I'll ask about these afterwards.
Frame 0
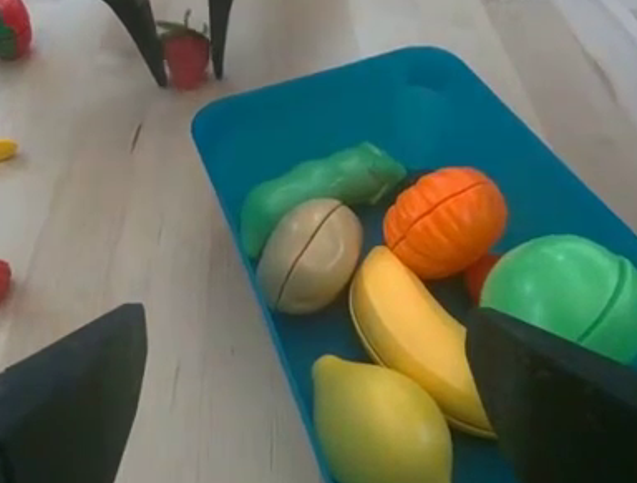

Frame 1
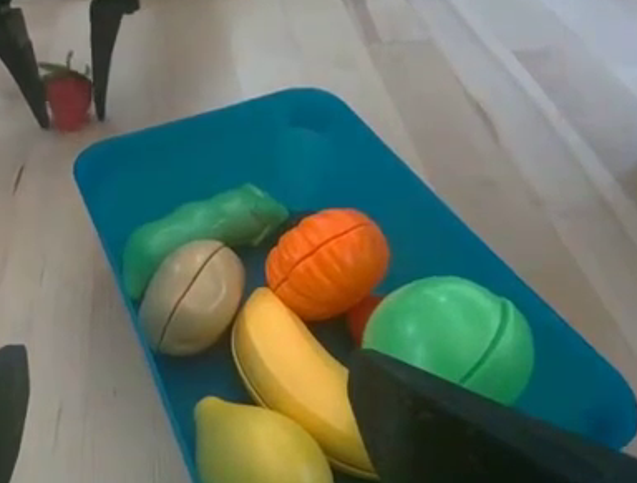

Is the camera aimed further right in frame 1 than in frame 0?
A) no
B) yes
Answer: B)
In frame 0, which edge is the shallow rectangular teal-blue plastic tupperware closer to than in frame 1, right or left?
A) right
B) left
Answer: A)
